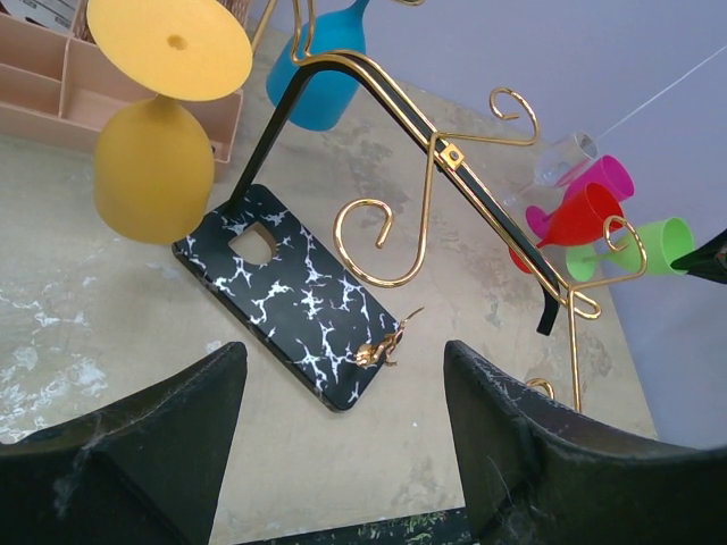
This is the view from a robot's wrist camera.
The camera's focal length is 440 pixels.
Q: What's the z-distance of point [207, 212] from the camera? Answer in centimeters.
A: 48.6 cm
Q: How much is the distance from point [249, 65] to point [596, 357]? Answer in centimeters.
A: 76.8 cm
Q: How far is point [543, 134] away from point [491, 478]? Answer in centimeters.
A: 103.5 cm
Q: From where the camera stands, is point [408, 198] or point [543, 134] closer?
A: point [408, 198]
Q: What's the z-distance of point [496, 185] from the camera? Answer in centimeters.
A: 83.1 cm
